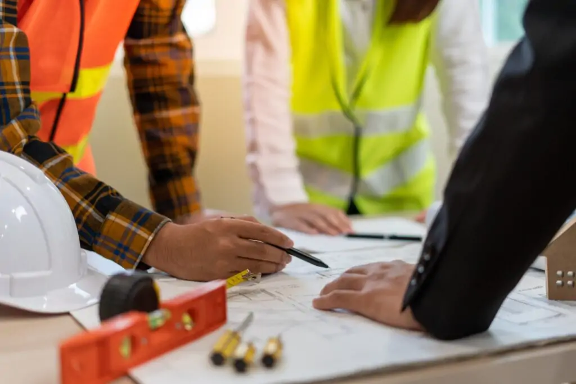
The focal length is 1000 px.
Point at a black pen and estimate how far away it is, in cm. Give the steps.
Position in the image: (385, 236)
Endpoints: (345, 235), (422, 239)
Size in the image = sqrt((422 - 345)^2 + (239 - 235)^2) = 77 px
Physical size ≈ 13.9 cm
Depth = focal length * physical size / size in the image = 1000 * 13.9 / 77 = 180.5 cm
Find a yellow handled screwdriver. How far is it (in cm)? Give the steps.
Position in the image: (229, 342)
Endpoints: (212, 362), (252, 312)
Size in the image = sqrt((252 - 212)^2 + (362 - 312)^2) = 64 px
Physical size ≈ 7.3 cm
Depth = focal length * physical size / size in the image = 1000 * 7.3 / 64 = 114.1 cm
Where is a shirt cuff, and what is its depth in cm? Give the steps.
Position in the image: (127, 234)
Endpoints: (107, 258), (149, 210)
Size in the image = sqrt((149 - 107)^2 + (258 - 210)^2) = 64 px
Physical size ≈ 9.4 cm
Depth = focal length * physical size / size in the image = 1000 * 9.4 / 64 = 146.9 cm
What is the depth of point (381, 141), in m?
2.416
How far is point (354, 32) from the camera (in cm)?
232.8
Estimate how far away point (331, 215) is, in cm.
197.6
